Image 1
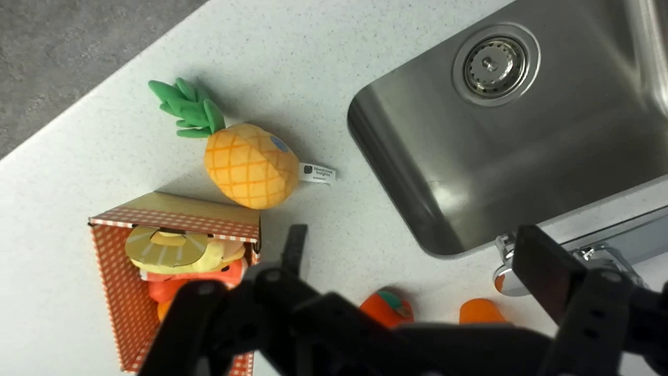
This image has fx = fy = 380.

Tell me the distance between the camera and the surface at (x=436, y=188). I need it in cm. 58.9
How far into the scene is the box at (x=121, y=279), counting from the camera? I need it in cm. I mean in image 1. 46.1
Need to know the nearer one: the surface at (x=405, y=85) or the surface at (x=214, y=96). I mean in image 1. surface at (x=214, y=96)
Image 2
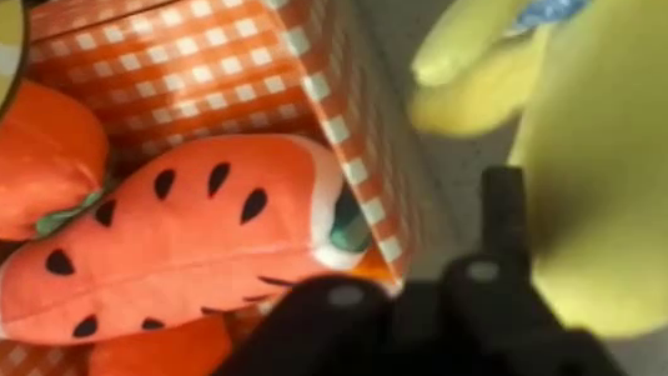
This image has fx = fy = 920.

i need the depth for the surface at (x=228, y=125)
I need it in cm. 31.1
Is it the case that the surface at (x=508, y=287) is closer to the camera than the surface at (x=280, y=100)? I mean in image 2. Yes
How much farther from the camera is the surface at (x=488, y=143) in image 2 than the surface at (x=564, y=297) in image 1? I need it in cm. 17.1
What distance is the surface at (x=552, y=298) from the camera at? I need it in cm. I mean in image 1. 13.2
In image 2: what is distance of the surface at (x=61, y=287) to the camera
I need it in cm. 30.2
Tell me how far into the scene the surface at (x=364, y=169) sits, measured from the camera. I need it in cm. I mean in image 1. 45.3
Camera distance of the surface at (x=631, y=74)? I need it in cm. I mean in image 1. 49.9
